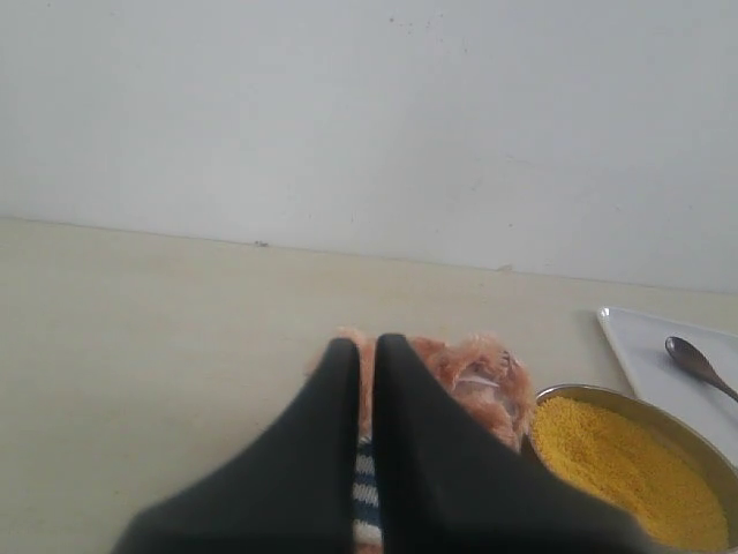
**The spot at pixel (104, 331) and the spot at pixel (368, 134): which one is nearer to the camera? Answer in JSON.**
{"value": "spot at pixel (104, 331)"}

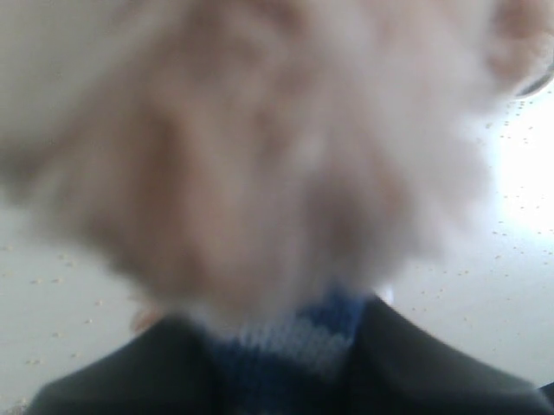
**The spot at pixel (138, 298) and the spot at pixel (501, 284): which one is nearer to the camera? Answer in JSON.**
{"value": "spot at pixel (138, 298)"}

